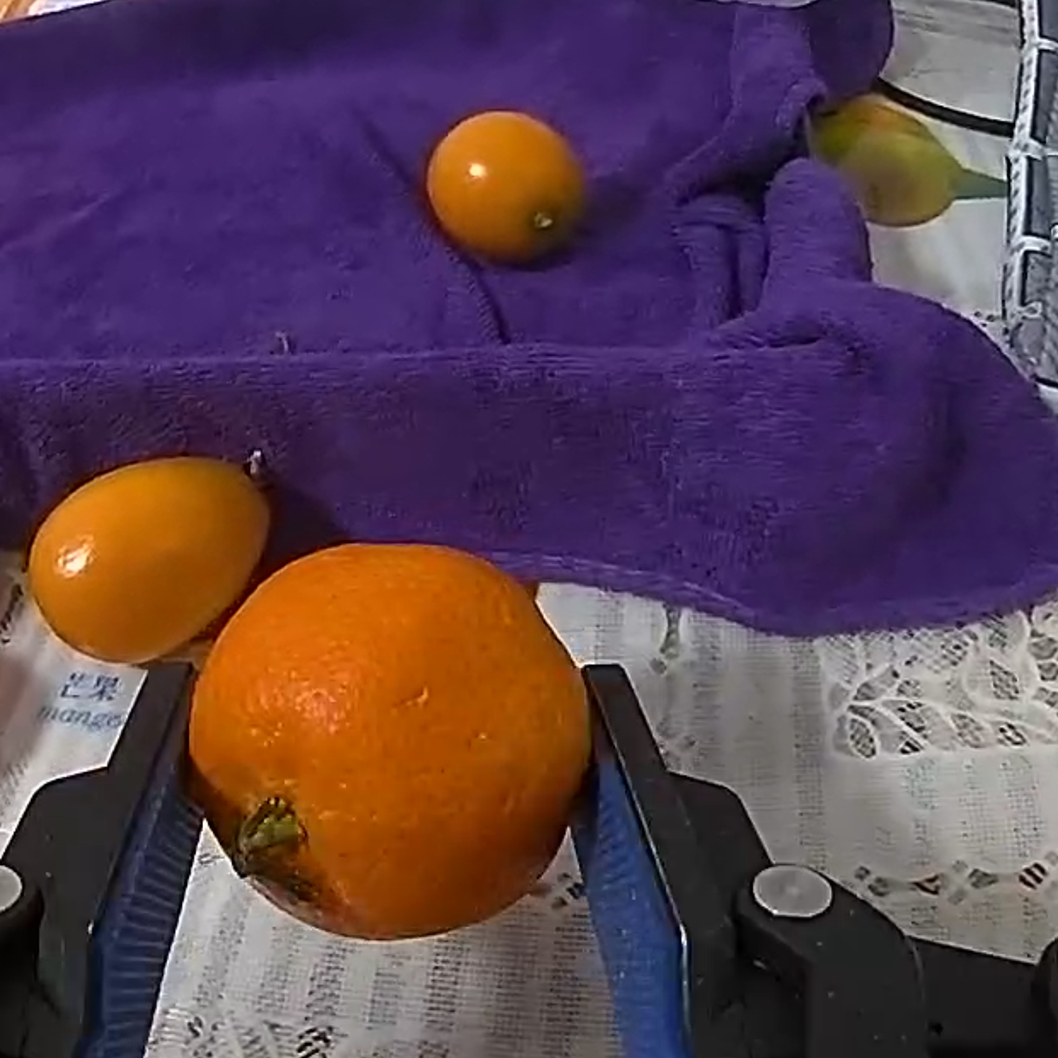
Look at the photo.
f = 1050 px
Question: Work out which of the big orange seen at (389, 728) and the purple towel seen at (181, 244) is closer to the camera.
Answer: Of the purple towel seen at (181, 244) and the big orange seen at (389, 728), the one nearer the lens is the big orange.

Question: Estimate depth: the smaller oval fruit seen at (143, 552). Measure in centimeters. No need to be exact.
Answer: Looking through the camera, the smaller oval fruit seen at (143, 552) is about 16 centimeters away.

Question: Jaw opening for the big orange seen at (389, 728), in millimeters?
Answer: The big orange seen at (389, 728) is roughly 40 millimeters across.

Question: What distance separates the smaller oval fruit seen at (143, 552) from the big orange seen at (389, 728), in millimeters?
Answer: From the smaller oval fruit seen at (143, 552) to the big orange seen at (389, 728) it is 78 millimeters.

